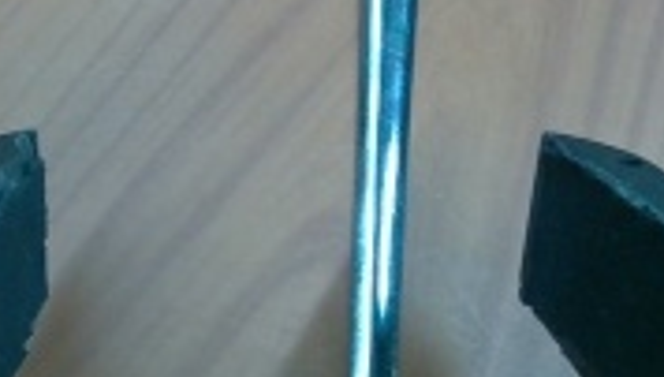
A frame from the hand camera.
Input: Give the depth of the thin metal rod relative to the camera.
Output: Around 12.9 cm.
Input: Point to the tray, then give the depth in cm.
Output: No tray visible.
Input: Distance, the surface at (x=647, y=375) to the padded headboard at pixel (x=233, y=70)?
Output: Not in the image.
